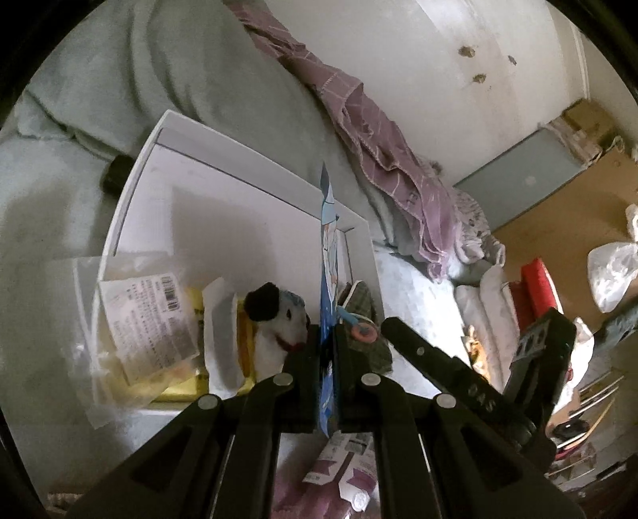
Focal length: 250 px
How far would I have to move to get from the spot at 491,401 to the white box at 223,224 in a straight line? Round it.
=> My estimate is 0.23 metres.
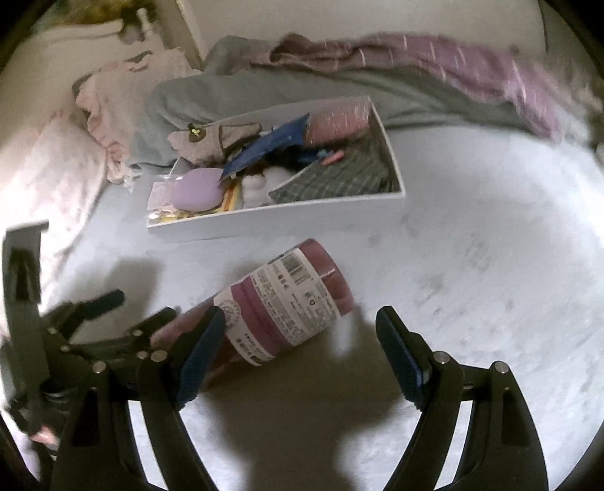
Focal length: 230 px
How far would I have to move to get from the maroon tube at 286,302 to the grey blanket at 264,79 in a straight line? Round it.
=> My estimate is 0.32 metres.
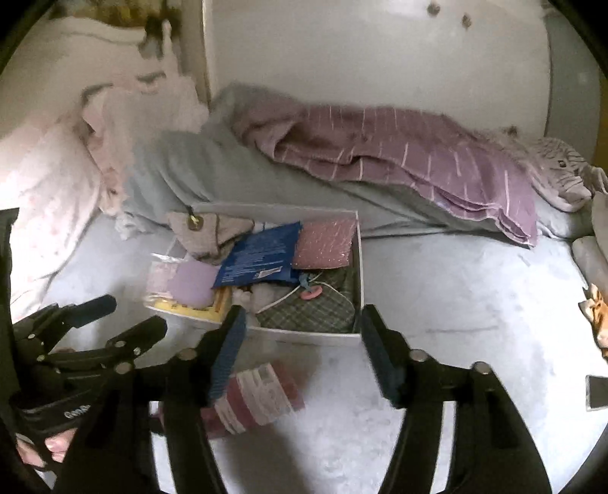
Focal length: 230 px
How far would I have to move to get from the white box at 315,337 to the spot at 344,241 in a straight line? Round it.
=> My estimate is 0.12 metres.
